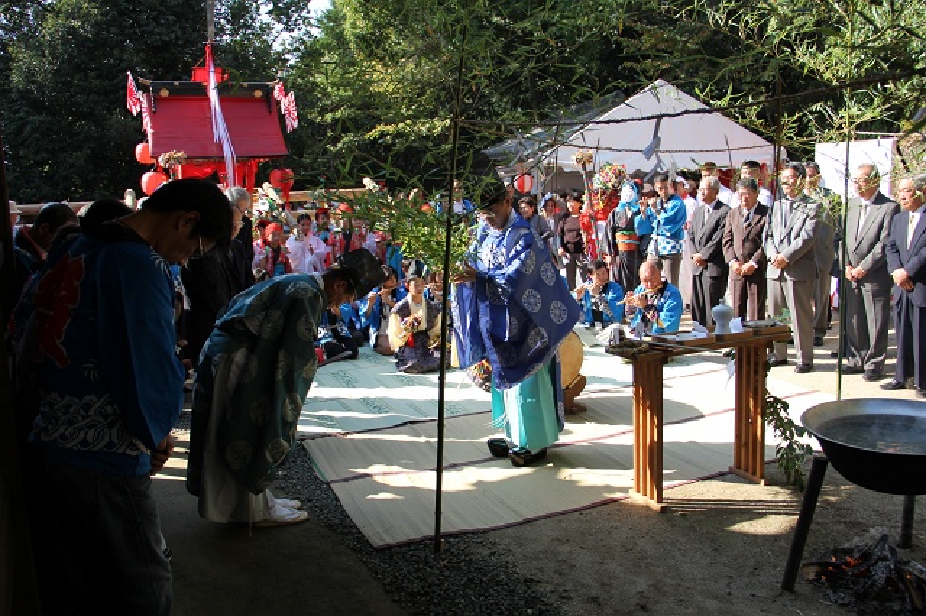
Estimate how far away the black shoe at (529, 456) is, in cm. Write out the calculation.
Edges: (507, 456), (546, 455)
True size across the line of sight ≈ 22.9 cm
Size in pixels = sqrt((546 - 507)^2 + (456 - 455)^2) = 39 px
Focal length ≈ 790 px
Distance = focal length * true size / size in pixels = 790 * 22.9 / 39 = 463.9 cm
